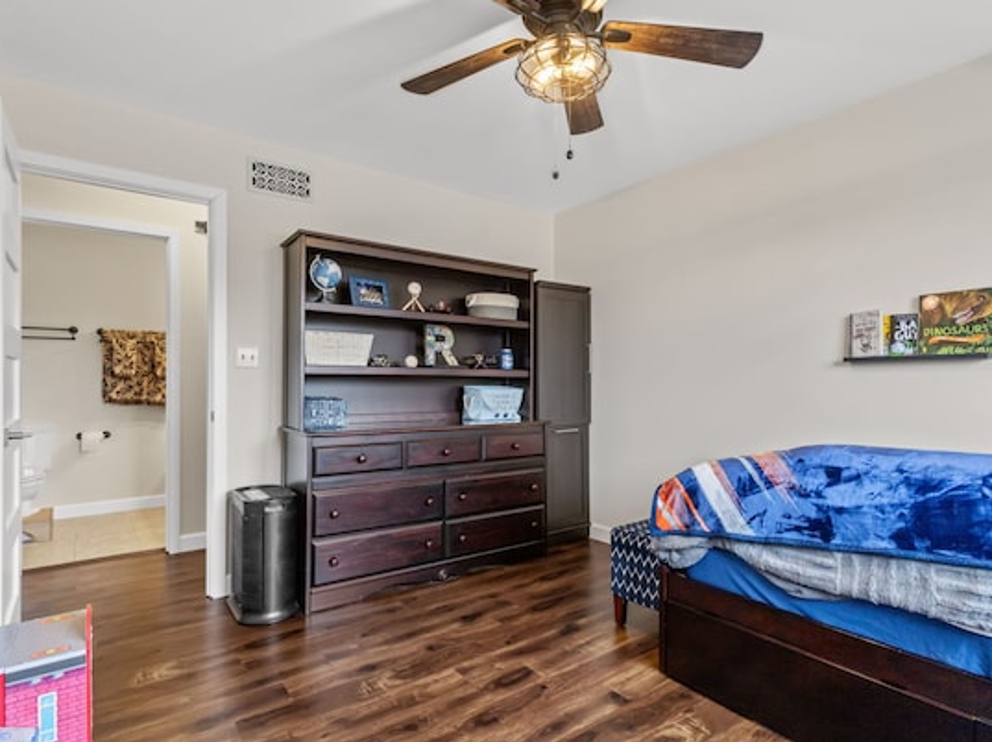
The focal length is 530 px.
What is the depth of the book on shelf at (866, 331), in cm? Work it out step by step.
Edge pixels: (866, 311), (866, 359)
True size ~ 23.3 cm
Size in pixels = 359 - 311 = 48 px
Distance from the camera = focal length * true size / size in pixels = 530 * 23.3 / 48 = 257.3 cm
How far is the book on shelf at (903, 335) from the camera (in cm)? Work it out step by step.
Edge pixels: (901, 313), (901, 357)
True size ~ 20.4 cm
Size in pixels = 357 - 313 = 44 px
Distance from the camera = focal length * true size / size in pixels = 530 * 20.4 / 44 = 245.7 cm
